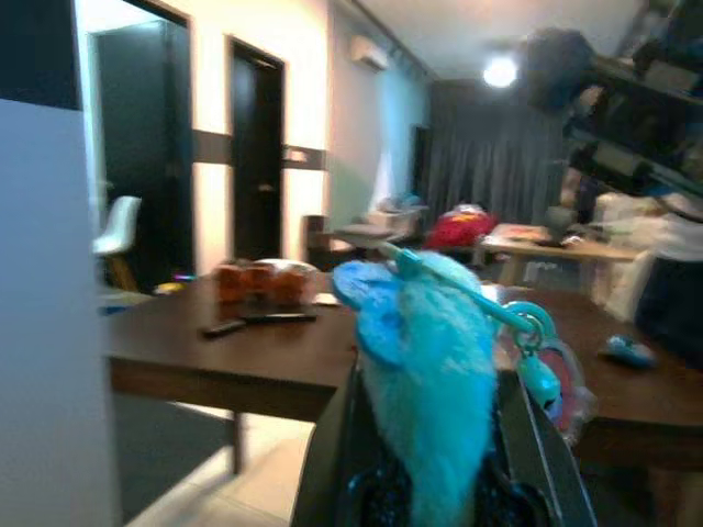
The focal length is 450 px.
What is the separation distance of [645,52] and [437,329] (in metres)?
0.178

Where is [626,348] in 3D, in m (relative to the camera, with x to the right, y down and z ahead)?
(0.483, 0.154, 0.793)

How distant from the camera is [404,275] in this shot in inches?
3.27

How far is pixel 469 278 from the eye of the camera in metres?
0.084

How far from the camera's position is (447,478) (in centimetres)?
6.5

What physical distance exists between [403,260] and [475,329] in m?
0.019

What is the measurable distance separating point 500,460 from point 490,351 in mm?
16

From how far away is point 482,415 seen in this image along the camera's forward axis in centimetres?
6.8

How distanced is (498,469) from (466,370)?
0.051ft

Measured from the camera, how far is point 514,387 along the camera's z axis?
7.8 cm

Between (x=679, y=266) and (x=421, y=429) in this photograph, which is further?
(x=679, y=266)

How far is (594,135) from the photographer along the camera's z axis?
19.3cm

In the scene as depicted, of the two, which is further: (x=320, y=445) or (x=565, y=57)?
(x=565, y=57)

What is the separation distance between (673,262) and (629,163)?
0.961 metres

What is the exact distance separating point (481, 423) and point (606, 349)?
88.1cm

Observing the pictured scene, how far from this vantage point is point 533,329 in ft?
0.296

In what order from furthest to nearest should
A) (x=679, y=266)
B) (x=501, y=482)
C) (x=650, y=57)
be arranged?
(x=679, y=266) → (x=650, y=57) → (x=501, y=482)

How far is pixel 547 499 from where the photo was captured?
64mm

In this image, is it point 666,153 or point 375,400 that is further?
point 666,153

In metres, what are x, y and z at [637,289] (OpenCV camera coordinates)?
(0.655, 0.062, 1.033)

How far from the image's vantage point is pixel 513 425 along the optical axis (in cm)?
7.2

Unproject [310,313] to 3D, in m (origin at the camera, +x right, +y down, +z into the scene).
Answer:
(-0.094, 0.104, 0.917)

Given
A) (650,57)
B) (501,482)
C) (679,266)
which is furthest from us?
(679,266)
